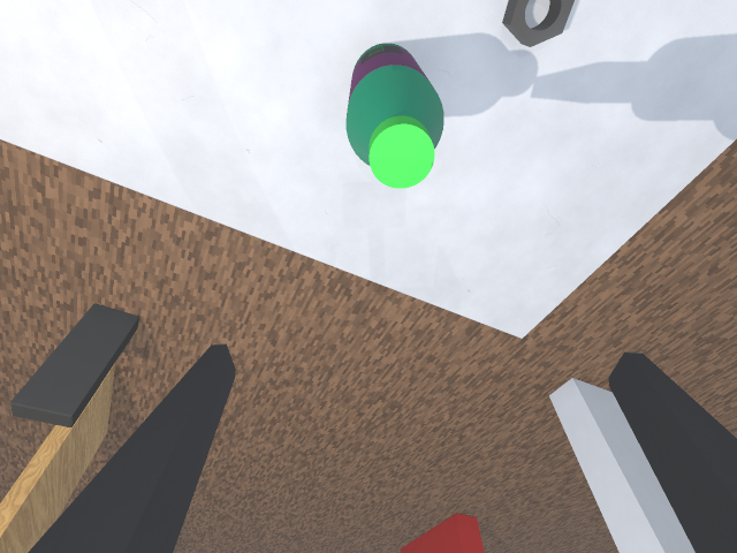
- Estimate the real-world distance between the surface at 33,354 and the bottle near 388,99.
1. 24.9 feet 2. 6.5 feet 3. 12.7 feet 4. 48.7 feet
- 2
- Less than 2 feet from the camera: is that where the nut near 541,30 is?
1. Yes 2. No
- 1
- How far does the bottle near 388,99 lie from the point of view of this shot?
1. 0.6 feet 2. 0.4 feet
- 1
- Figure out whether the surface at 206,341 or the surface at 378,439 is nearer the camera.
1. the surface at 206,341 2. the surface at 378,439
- 1
